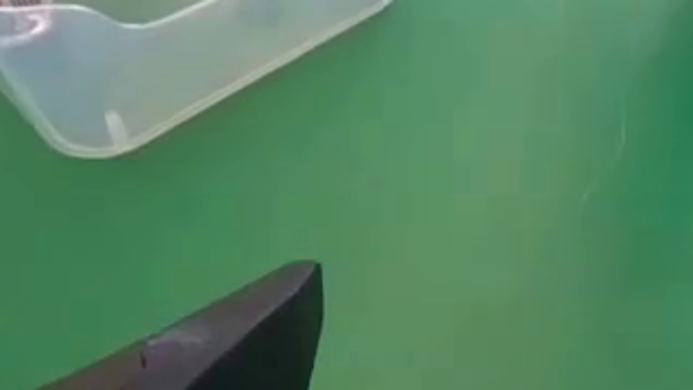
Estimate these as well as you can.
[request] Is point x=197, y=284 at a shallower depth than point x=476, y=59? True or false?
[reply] True.
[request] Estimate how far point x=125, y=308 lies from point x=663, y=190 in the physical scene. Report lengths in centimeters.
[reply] 21.3
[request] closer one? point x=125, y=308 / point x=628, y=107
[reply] point x=125, y=308
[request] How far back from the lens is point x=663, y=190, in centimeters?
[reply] 28.2
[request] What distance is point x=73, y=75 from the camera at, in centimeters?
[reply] 25.5
